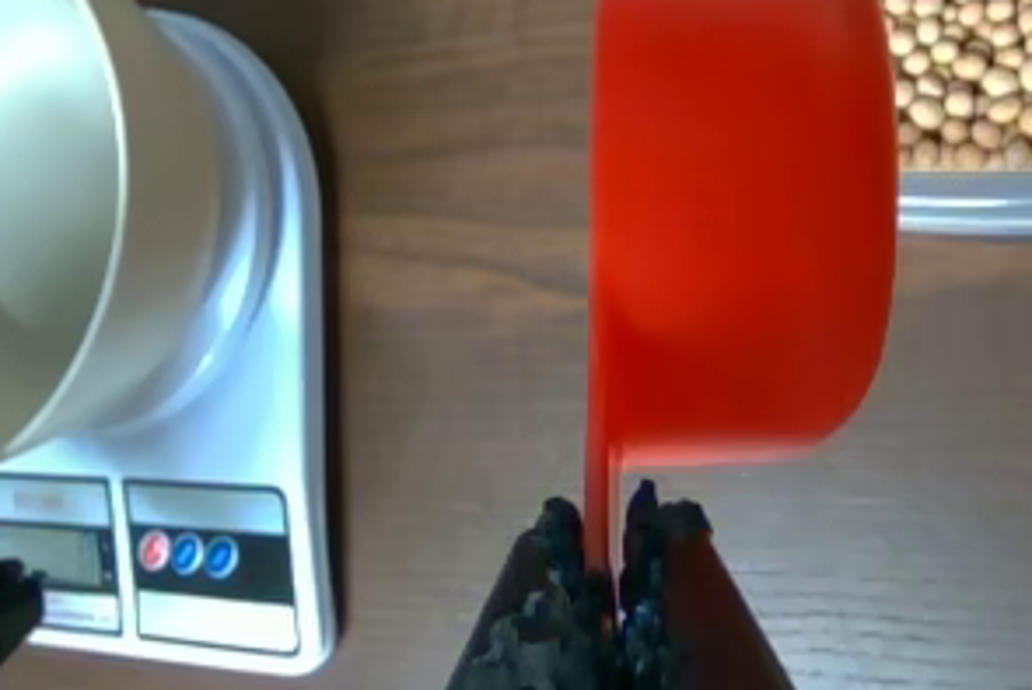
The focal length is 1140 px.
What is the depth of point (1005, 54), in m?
0.259
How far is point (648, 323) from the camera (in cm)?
9.7
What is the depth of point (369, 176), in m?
0.380
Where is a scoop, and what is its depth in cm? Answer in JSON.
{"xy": [746, 141], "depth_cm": 9.9}
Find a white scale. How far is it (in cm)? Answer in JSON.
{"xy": [155, 509], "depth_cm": 37.9}
